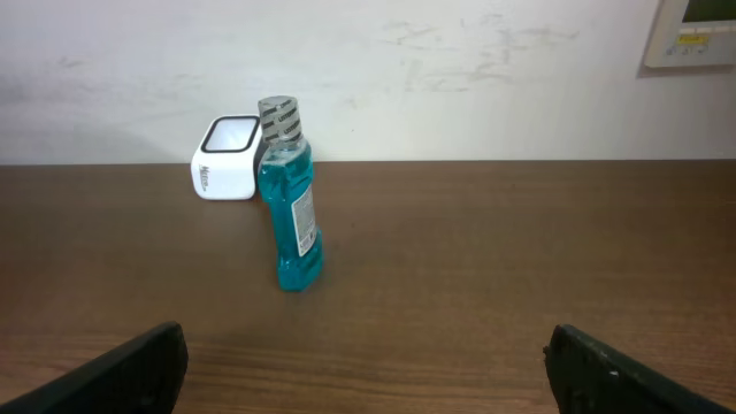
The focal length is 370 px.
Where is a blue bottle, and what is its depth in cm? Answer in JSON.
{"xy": [288, 171], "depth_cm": 29.9}
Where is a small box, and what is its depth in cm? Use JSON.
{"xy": [225, 160], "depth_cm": 50.8}
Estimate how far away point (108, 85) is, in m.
0.62
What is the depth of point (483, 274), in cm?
36.8
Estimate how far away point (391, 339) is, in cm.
30.4
